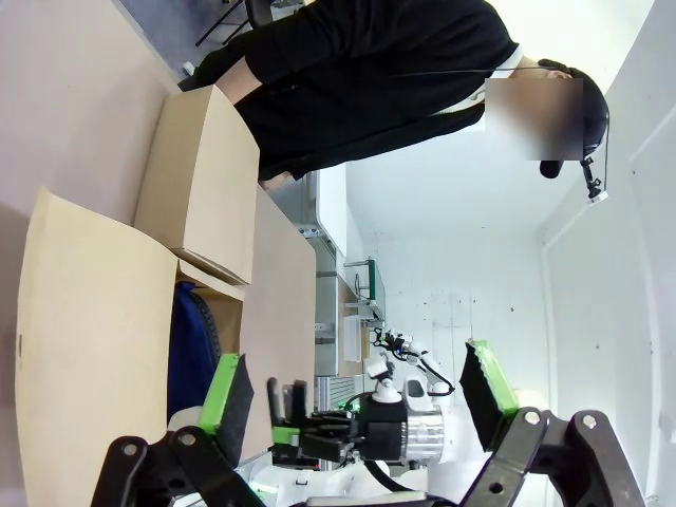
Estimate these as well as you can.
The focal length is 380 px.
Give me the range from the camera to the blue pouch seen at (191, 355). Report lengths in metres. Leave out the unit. 0.412
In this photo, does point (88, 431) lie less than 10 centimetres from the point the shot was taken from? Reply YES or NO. NO.
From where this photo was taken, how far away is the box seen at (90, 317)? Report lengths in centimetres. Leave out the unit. 26.1
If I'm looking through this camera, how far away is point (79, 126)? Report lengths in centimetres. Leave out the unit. 34.1
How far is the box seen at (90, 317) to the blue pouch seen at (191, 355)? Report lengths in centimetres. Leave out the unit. 16.7
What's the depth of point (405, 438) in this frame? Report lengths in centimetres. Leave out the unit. 46.4
